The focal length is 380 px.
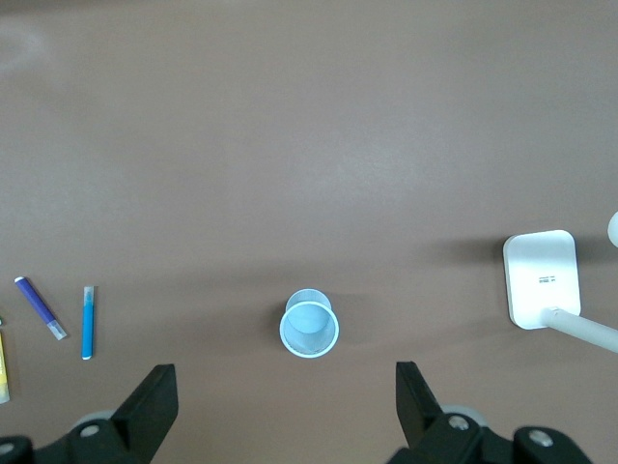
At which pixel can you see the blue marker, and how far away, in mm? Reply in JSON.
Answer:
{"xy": [88, 322], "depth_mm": 664}

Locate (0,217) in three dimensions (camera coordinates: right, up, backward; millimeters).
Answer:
(-558, 30, -664)

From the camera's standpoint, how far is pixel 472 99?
64.4 centimetres

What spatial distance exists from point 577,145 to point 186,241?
70.7 cm

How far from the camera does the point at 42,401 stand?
68.5 cm

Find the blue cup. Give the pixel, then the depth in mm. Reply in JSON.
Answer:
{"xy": [309, 324], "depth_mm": 653}

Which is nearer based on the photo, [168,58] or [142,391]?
[142,391]

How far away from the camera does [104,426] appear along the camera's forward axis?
0.107m

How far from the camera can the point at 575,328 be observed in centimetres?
56.1

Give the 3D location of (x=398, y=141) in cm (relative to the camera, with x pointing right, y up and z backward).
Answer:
(15.1, 16.0, -64.9)

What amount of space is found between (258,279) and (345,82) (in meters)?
0.376

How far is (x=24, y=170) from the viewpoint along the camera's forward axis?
25.94 inches

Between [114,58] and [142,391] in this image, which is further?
[114,58]

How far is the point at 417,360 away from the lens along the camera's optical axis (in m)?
0.673

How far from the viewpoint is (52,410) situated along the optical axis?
686 mm

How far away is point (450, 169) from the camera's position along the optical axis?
65.1cm

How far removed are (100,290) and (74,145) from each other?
262 mm

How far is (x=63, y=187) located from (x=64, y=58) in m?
0.223
